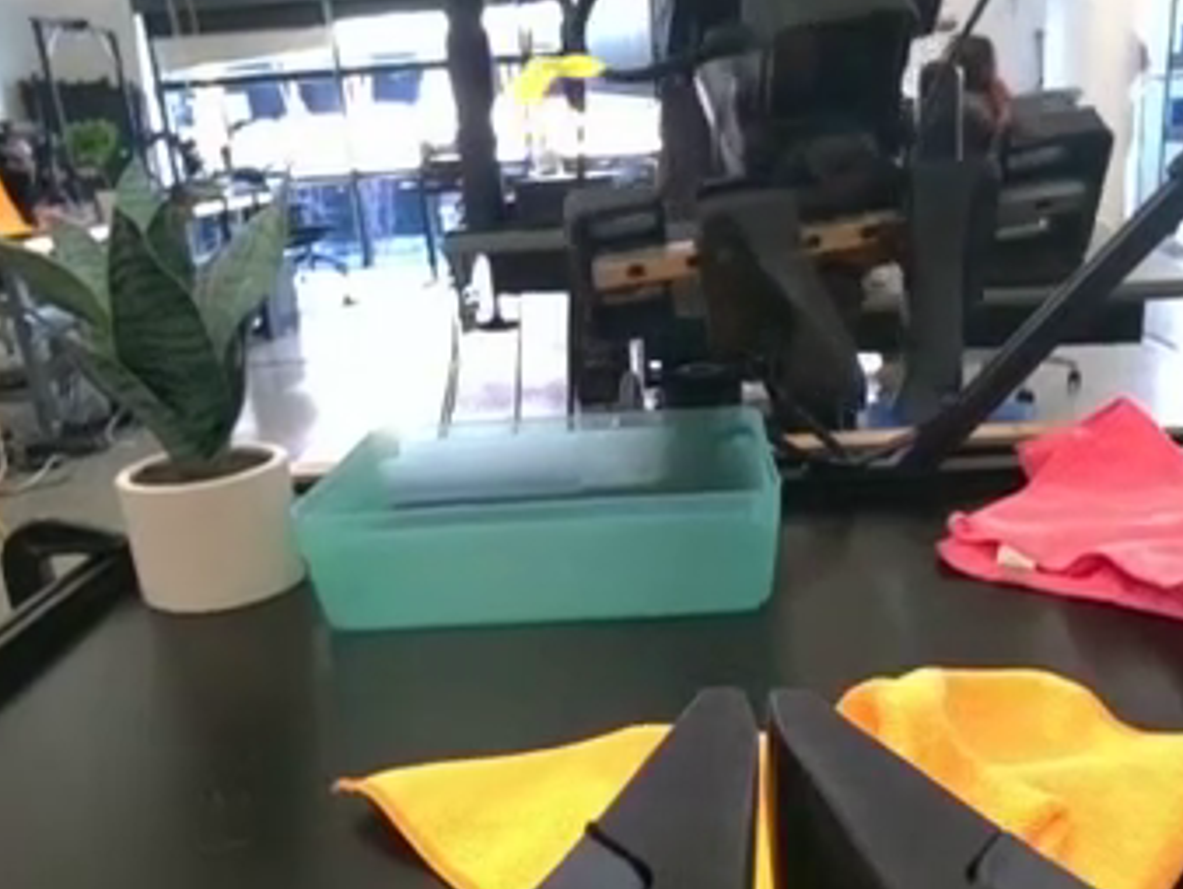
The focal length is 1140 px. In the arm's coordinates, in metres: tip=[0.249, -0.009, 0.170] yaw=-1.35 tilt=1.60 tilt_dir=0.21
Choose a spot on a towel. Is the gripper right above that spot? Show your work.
Towel: pixel (1104, 789)
Going straight down, the gripper lands: below the picture
Gap right in the picture ~ 0.135 m
Gap up in the picture ~ 0.250 m
Picture right, in the arm's axes = (cos(yaw), sin(yaw)) = (cos(-1.35), sin(-1.35)) = (0.219, -0.976)
Picture up, in the arm's axes = (-sin(yaw), cos(yaw)) = (0.976, 0.219)
Move = gap right * picture right + gap up * picture up = 0.135 * (0.219, -0.976) + 0.250 * (0.976, 0.219) = (0.274, -0.077) m
Target = tip + move = (0.249, -0.009) + (0.274, -0.077) = (0.523, -0.086) m
Length of the move = sqrt(0.274**2 + (-0.077)**2) = 0.285 m
Lined up (within 0.02 m)? 0.285 >= 0.02, so no
